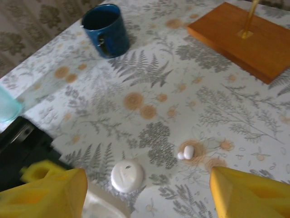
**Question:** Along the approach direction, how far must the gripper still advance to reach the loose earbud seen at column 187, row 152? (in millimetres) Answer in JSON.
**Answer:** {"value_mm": 146}

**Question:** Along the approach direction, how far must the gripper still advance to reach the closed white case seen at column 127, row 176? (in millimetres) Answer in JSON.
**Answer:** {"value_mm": 125}

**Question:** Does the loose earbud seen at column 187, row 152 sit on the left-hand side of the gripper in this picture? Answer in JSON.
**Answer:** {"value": false}

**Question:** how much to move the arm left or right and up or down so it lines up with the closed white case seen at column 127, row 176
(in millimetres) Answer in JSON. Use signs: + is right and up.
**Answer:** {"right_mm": -27, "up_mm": -129}

